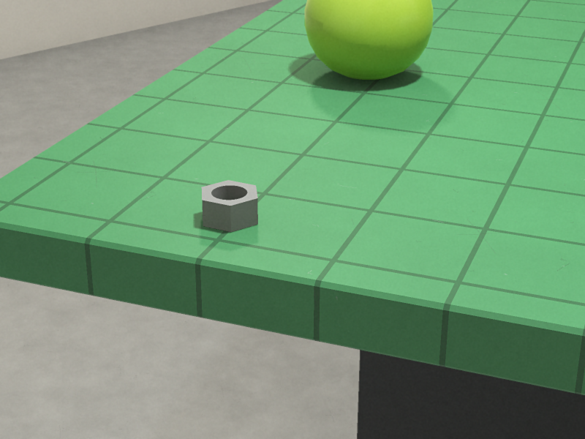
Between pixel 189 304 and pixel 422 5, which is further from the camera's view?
pixel 422 5

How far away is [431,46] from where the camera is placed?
0.775 meters

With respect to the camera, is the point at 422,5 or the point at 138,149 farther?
the point at 422,5

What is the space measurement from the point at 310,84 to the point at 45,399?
1037 mm

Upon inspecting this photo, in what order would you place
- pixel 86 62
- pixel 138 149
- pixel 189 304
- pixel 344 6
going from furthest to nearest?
pixel 86 62
pixel 344 6
pixel 138 149
pixel 189 304

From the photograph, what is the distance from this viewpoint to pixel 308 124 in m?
0.631

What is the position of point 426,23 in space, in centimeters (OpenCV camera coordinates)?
(8.3, -12.1, 67.7)

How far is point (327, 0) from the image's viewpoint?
0.668 metres

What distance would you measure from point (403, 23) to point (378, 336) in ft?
0.875

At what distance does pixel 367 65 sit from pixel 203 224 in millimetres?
214

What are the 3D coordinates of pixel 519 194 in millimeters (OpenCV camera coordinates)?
(113, -13, 542)

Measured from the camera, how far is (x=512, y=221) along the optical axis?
513 millimetres

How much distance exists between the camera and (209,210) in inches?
19.73

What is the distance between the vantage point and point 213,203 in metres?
0.499

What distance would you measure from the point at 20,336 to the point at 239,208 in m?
1.340

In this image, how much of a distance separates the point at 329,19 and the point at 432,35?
156 millimetres

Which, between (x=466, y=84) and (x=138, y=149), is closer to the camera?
(x=138, y=149)

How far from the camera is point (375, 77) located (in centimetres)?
69.2

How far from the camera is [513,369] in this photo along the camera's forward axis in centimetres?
44.1

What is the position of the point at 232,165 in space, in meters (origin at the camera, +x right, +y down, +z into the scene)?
(-0.031, -0.028, 0.574)

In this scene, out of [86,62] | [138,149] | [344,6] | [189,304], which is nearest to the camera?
[189,304]

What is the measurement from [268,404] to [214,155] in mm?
1049

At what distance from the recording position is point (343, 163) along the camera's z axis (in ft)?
1.893
